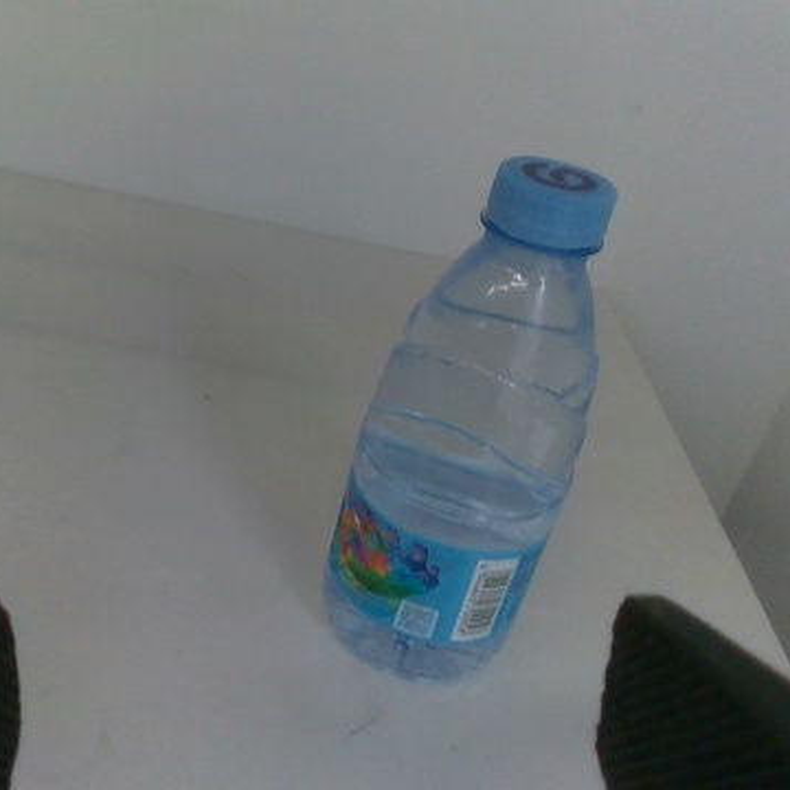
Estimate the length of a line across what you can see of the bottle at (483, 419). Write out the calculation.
True size ≈ 5.9 cm
Edges: (378, 384), (577, 451)
Size in the image = √((577 − 378)² + (451 − 384)²) = 210 px
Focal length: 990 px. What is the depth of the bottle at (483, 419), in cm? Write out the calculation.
Depth = focal length × true size / size in the image = 990 × 5.9 / 210 = 27.8 cm
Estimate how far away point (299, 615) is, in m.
0.34
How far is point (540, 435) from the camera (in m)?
0.27
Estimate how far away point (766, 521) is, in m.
0.64
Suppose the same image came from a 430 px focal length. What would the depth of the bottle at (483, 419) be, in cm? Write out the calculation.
Depth = focal length × true size / size in the image = 430 × 5.9 / 210 = 12.1 cm
